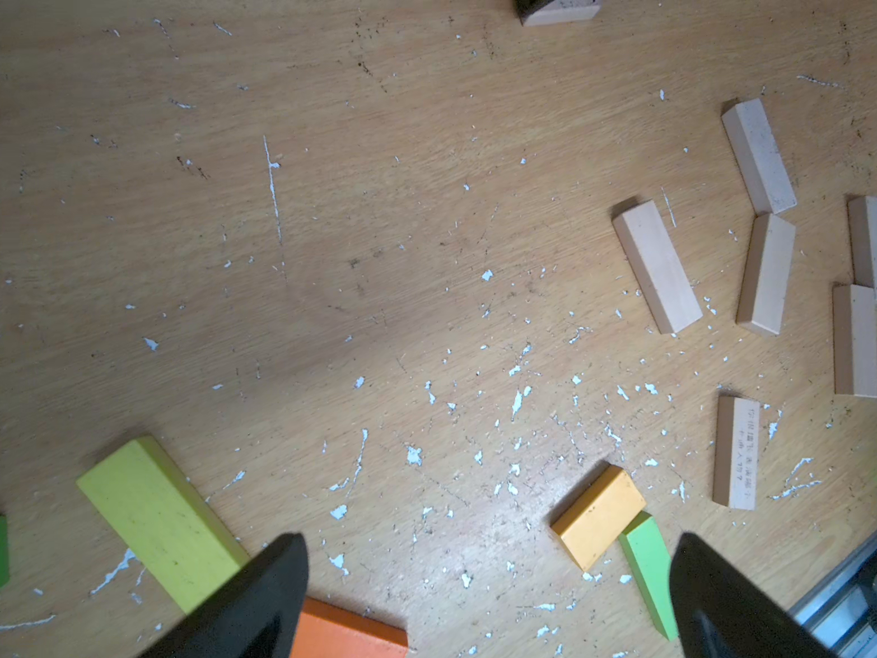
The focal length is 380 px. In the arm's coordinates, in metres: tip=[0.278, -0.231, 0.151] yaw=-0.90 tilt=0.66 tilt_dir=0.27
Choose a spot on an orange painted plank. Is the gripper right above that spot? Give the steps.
Orange painted plank: at (342, 642)
Where the gripper would land: (414, 460)
Error right in the image ≈ -0.037 m
Error up in the image ≈ -0.084 m
Image right, in the arm's axes = (cos(yaw), sin(yaw)) = (cos(-0.90), sin(-0.90)) = (0.622, -0.783)
Image up, in the arm's axes = (-sin(yaw), cos(yaw)) = (0.783, 0.622)
Move = error right · image right + error up · image up = -0.037 · (0.622, -0.783) + (-0.084) · (0.783, 0.622) = (-0.089, -0.023) m
Target = tip + move = (0.278, -0.231) + (-0.089, -0.023) = (0.189, -0.254) m
Distance to move = √((-0.089)² + (-0.023)²) = 0.092 m
Lined up (within 0.02 m)? 0.092 ≥ 0.02, so no
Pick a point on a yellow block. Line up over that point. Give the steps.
Yellow block: at (137, 488)
Where the gripper would land: (414, 460)
Error right in the image ≈ -0.133 m
Error up in the image ≈ -0.004 m
Image right, in the arm's axes = (cos(yaw), sin(yaw)) = (cos(-0.90), sin(-0.90)) = (0.622, -0.783)
Image up, in the arm's axes = (-sin(yaw), cos(yaw)) = (0.783, 0.622)
Move = error right · image right + error up · image up = -0.133 · (0.622, -0.783) + (-0.004) · (0.783, 0.622) = (-0.086, 0.102) m
Target = tip + move = (0.278, -0.231) + (-0.086, 0.102) = (0.192, -0.129) m
Distance to move = √((-0.086)² + 0.102²) = 0.133 m
Lined up to begin with (within 0.02 m)? 0.133 ≥ 0.02, so no
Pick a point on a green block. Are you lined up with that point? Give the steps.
Green block: at (641, 537)
Where the gripper would land: (414, 460)
Error right in the image ≈ 0.151 m
Error up in the image ≈ -0.053 m
Image right, in the arm's axes = (cos(yaw), sin(yaw)) = (cos(-0.90), sin(-0.90)) = (0.622, -0.783)
Image up, in the arm's axes = (-sin(yaw), cos(yaw)) = (0.783, 0.622)
Move = error right · image right + error up · image up = 0.151 · (0.622, -0.783) + (-0.053) · (0.783, 0.622) = (0.052, -0.151) m
Target = tip + move = (0.278, -0.231) + (0.052, -0.151) = (0.330, -0.382) m
Distance to move = √(0.052² + (-0.151)²) = 0.160 m
Lined up (within 0.02 m)? 0.160 ≥ 0.02, so no
